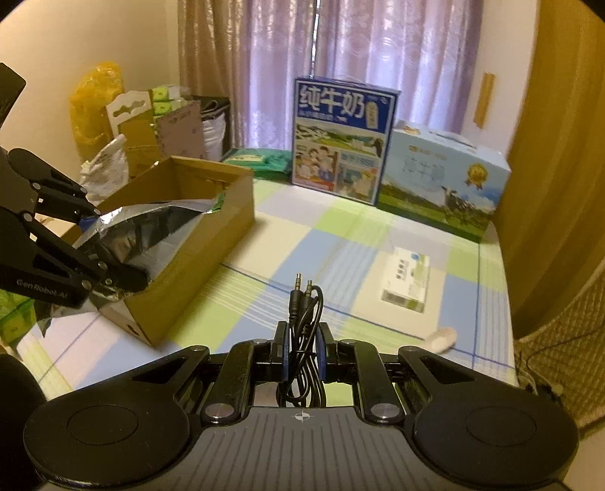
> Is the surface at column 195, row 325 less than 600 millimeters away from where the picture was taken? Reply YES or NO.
YES
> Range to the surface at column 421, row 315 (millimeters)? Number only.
442
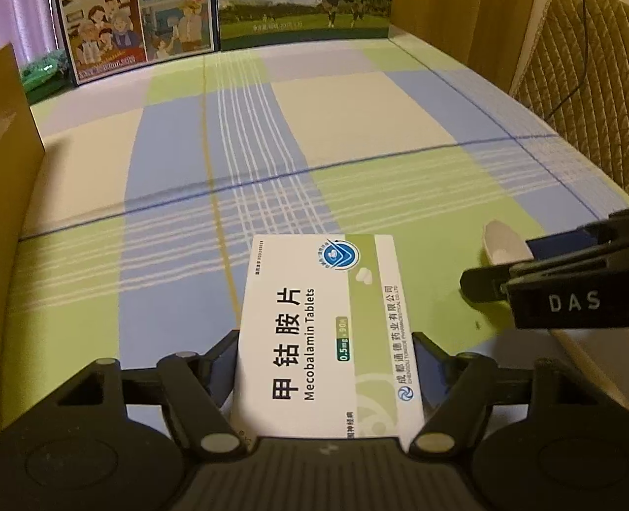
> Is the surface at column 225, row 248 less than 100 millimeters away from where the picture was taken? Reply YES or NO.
NO
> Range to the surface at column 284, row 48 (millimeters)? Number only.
475
